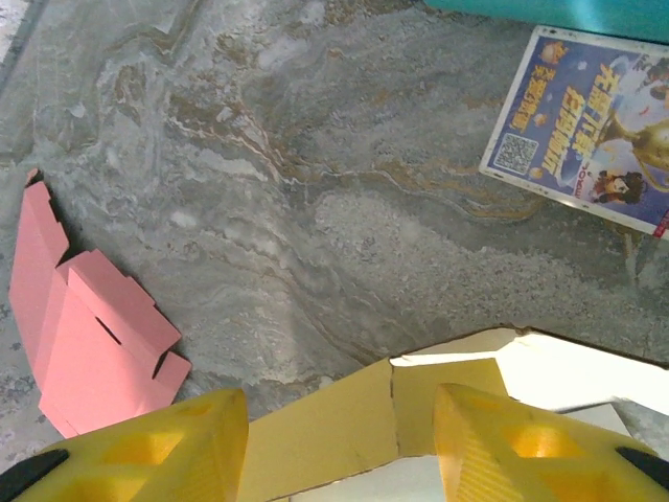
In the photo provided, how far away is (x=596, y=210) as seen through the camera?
0.513 feet

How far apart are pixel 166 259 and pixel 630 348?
33.5cm

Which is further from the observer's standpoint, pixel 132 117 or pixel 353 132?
pixel 132 117

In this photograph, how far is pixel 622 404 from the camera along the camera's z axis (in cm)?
18.1

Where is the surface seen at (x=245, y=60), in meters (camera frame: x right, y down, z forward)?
(-0.059, -0.125, 0.265)

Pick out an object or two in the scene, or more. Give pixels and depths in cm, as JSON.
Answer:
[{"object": "printed card", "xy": [585, 126], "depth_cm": 15.3}]

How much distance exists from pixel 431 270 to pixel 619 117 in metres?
0.107

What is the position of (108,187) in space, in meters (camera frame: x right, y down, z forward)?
(-0.220, -0.062, 0.392)

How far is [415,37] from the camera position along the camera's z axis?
201 millimetres

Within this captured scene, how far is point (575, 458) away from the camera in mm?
60

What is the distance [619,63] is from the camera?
0.144 metres

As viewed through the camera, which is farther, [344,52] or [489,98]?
[344,52]

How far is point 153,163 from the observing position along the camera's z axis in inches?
13.51

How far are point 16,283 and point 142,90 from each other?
1.212 ft

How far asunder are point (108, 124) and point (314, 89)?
236 mm

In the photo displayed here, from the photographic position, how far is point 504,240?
7.71 inches

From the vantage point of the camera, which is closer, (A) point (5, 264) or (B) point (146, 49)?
(B) point (146, 49)

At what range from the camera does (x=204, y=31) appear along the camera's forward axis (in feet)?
0.920
